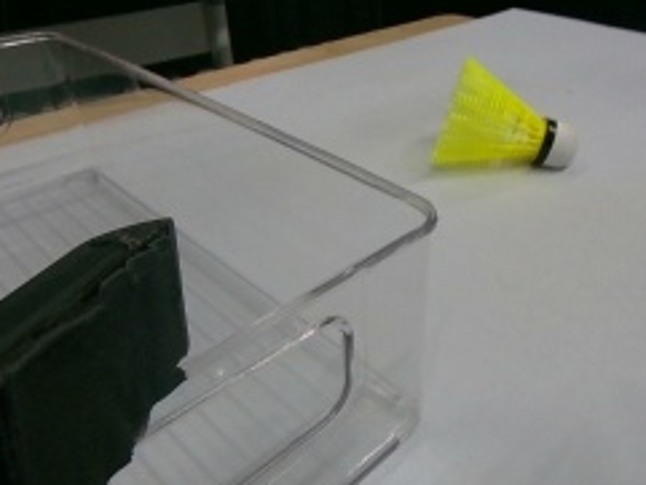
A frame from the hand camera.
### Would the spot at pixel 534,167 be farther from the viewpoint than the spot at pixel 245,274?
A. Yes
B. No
A

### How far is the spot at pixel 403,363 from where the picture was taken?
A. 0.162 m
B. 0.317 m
A

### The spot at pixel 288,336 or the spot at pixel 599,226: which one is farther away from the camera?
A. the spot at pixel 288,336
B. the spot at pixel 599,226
B

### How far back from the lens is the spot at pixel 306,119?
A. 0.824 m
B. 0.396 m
B

